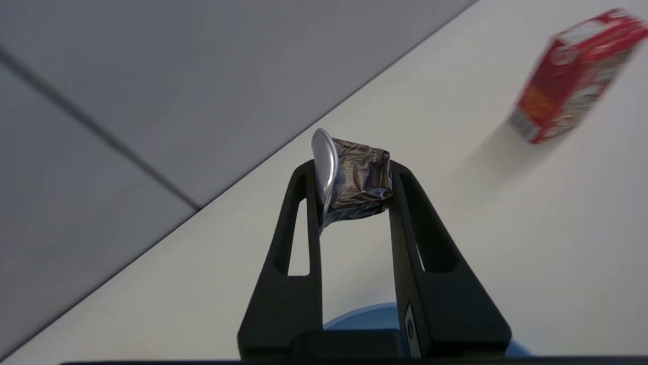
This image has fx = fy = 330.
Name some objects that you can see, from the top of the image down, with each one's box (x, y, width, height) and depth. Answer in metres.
- red carton box: [508, 9, 140, 134]; 0.205 m
- blue plate: [324, 303, 209, 54]; 0.209 m

